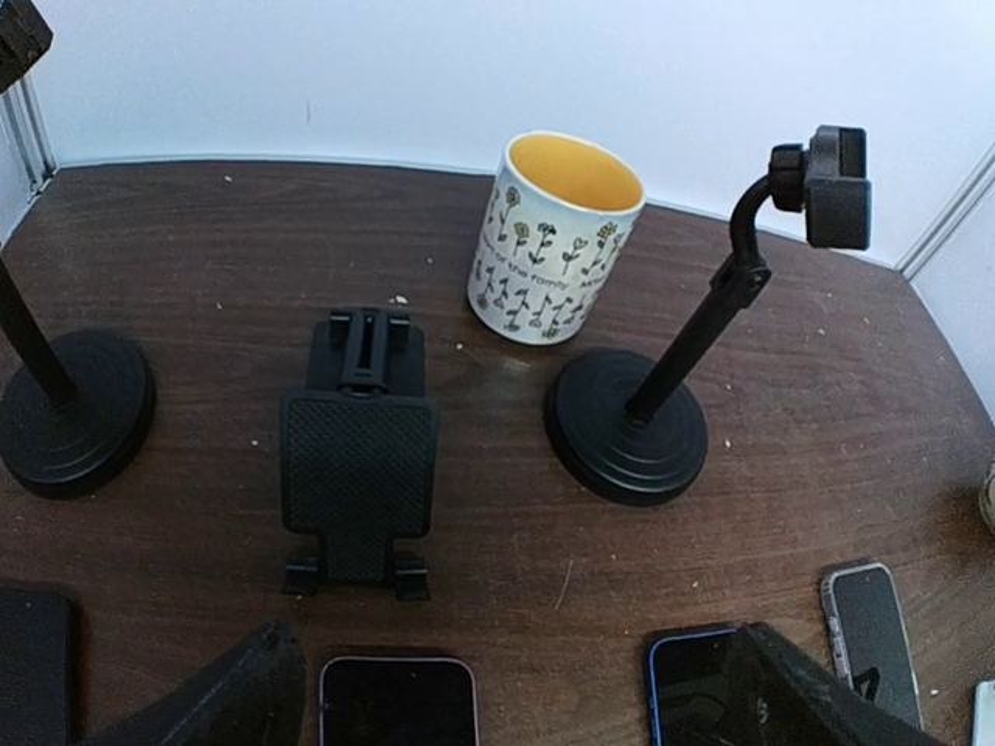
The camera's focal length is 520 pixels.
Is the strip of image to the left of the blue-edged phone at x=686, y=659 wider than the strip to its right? yes
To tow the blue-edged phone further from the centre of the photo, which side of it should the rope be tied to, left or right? right
